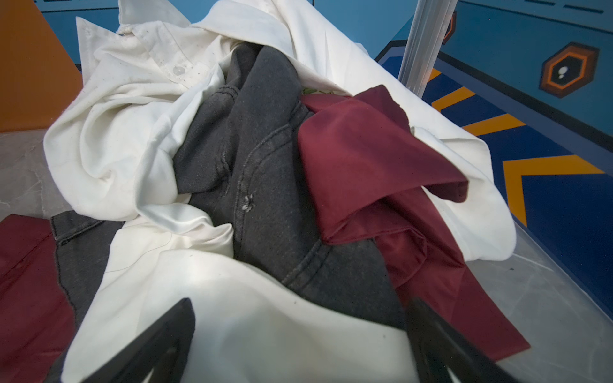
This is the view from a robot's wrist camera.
Taken left-right from the claw, the dark grey garment at (237, 158) is located 3.7 cm to the left.
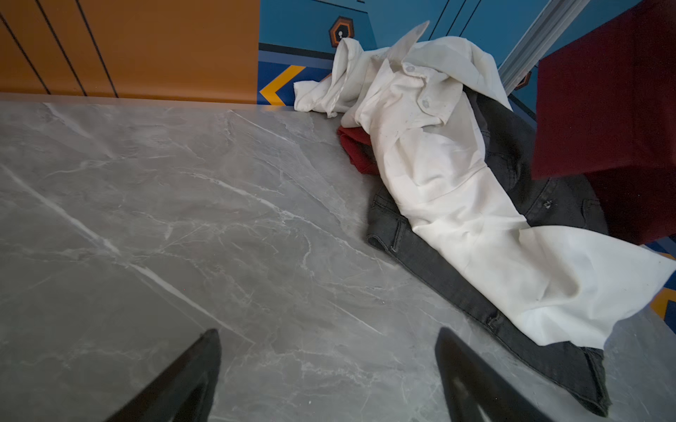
Taken left-right from the claw, the dark grey garment at (555, 201) is located 28.7 cm to the right.
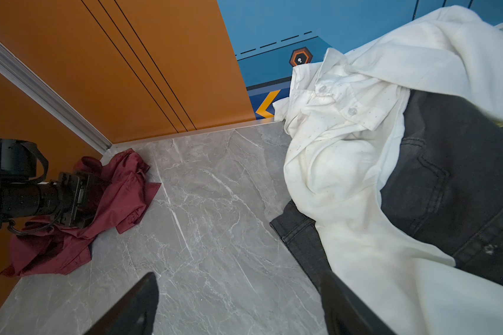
Taken left-right from the claw, the dark grey garment at (454, 192) is located 21.8 cm to the right.
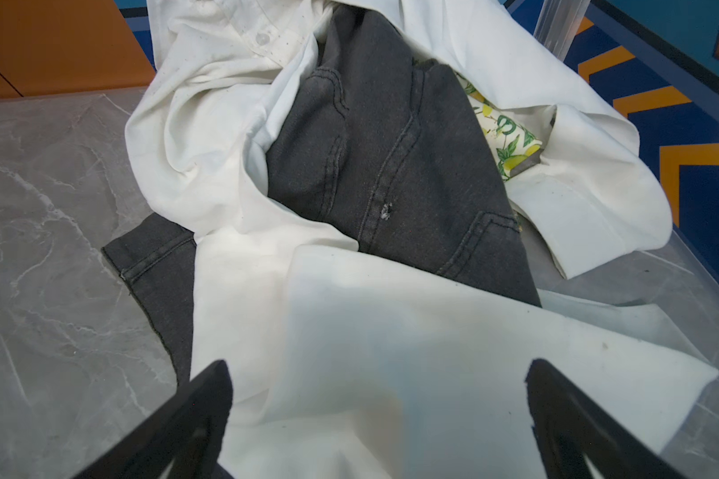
Taken left-right from the claw, the dark grey garment at (380, 164) is located 0.4 cm to the right.
